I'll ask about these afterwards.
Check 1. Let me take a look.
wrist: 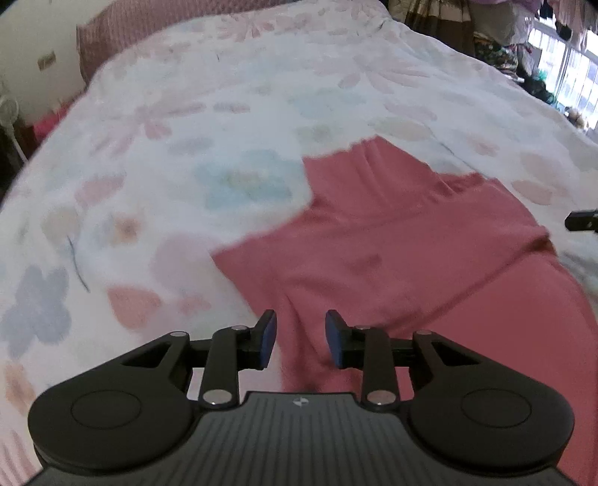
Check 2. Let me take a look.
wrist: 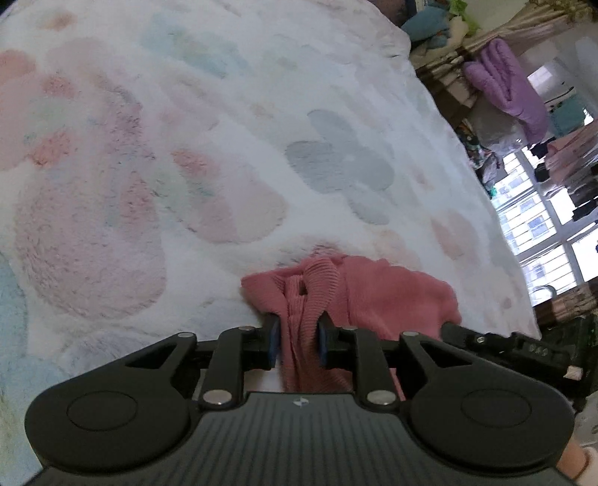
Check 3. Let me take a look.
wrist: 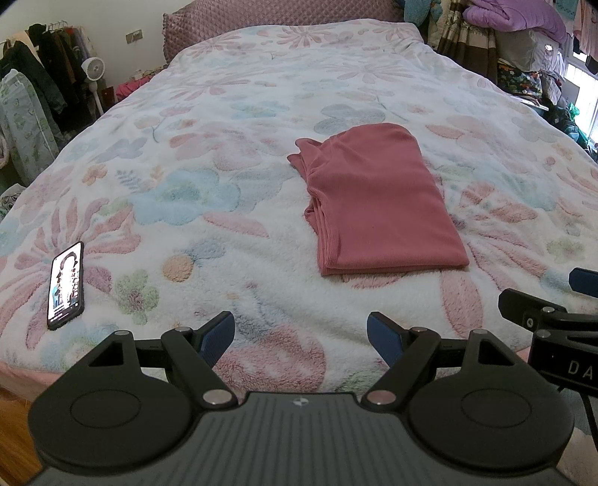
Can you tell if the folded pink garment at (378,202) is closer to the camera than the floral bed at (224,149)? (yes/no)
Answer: yes
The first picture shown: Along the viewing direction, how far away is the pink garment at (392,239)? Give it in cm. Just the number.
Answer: 29.4
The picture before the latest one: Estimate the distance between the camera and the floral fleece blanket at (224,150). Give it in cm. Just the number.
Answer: 20.2
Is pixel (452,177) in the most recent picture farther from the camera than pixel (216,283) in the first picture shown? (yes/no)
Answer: yes
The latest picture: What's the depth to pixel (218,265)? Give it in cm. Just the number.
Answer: 29.0
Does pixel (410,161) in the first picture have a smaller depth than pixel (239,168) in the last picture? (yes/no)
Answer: yes
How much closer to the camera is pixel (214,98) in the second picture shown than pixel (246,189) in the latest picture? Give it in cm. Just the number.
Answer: 18.6
